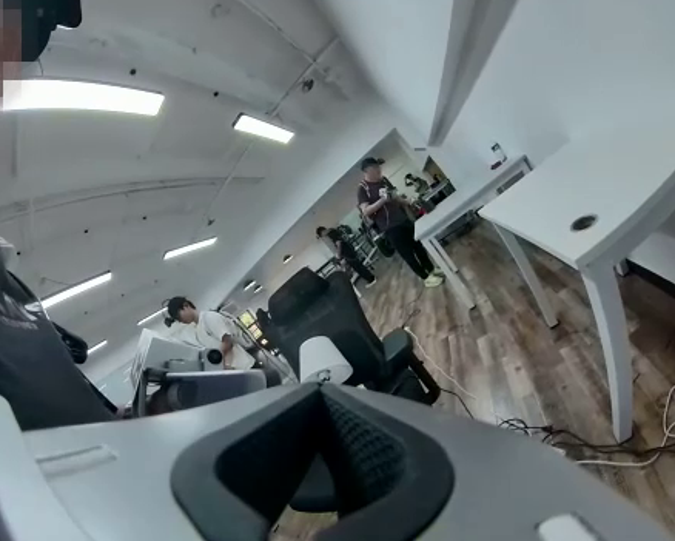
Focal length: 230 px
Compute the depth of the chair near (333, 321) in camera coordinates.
41.7 in.

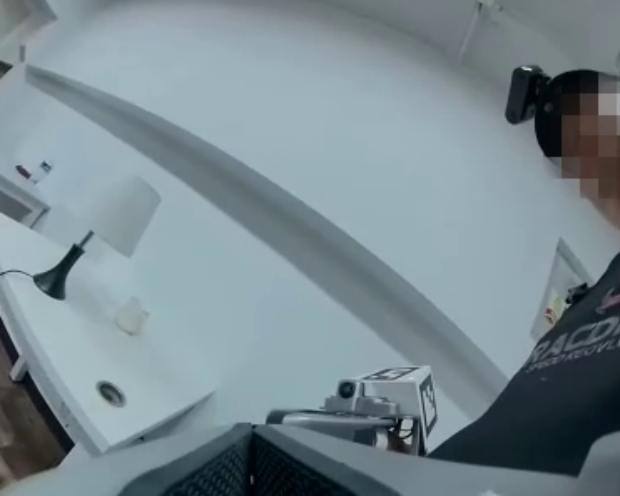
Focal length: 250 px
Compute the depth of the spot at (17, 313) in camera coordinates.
10.1 in.

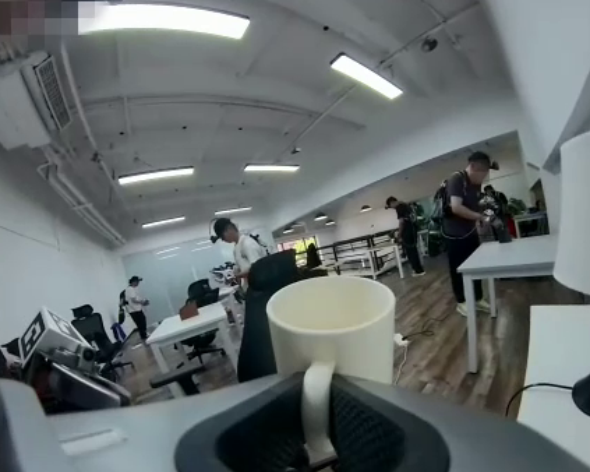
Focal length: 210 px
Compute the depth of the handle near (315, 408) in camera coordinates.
3.2 in.

